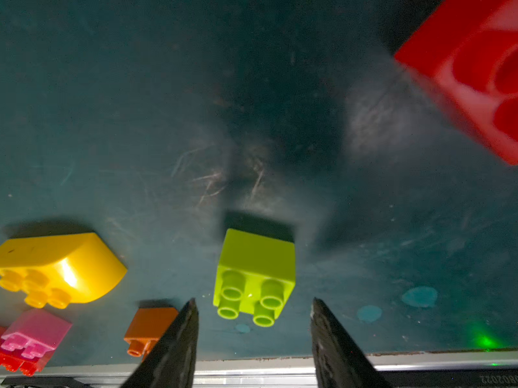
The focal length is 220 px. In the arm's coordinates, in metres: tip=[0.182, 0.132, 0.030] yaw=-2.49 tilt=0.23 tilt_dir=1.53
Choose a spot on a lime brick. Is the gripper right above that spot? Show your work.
Lime brick: pixel (255, 269)
Going straight down, the gripper lands at: (249, 313)
Offset right in the picture ≈ 0.002 m
Offset up in the picture ≈ 0.024 m
Picture right, in the arm's axes = (cos(yaw), sin(yaw)) = (cos(-2.49), sin(-2.49)) = (-0.795, -0.606)
Picture up, in the arm's axes = (-sin(yaw), cos(yaw)) = (0.606, -0.795)
Move = offset right × picture right + offset up × picture up = 0.002 × (-0.795, -0.606) + 0.024 × (0.606, -0.795) = (0.013, -0.020) m
Target = tip + move = (0.182, 0.132) + (0.013, -0.020) = (0.195, 0.112) m
Length of the move = √(0.013² + (-0.020)²) = 0.024 m
Lined up (within 0.02 m)? 0.024 ≥ 0.02, so no
